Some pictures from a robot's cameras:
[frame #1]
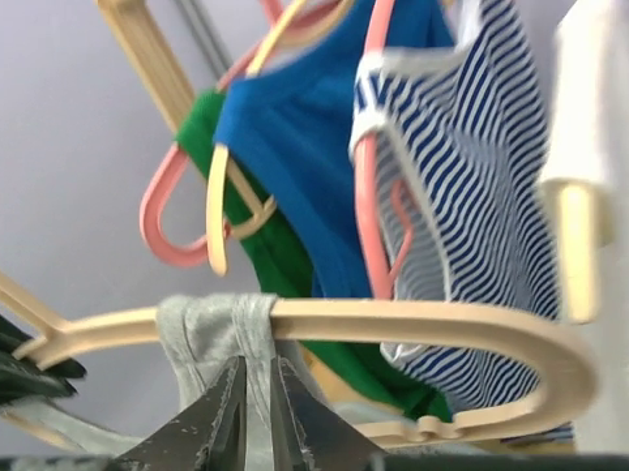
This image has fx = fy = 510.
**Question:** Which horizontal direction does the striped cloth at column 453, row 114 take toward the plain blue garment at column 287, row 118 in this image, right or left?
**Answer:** left

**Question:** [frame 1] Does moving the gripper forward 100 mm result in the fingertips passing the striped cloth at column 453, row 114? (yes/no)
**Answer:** no

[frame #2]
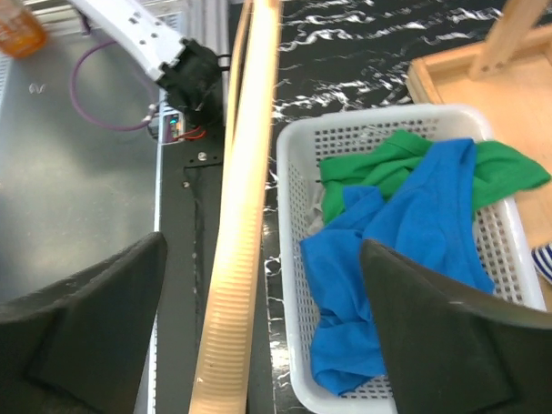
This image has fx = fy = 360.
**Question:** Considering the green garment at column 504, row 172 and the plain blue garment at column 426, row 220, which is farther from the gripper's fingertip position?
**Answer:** the green garment

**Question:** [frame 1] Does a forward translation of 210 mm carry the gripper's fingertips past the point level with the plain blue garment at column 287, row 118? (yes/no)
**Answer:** no

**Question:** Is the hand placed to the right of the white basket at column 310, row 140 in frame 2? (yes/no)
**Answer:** no

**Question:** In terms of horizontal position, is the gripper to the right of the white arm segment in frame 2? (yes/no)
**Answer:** yes

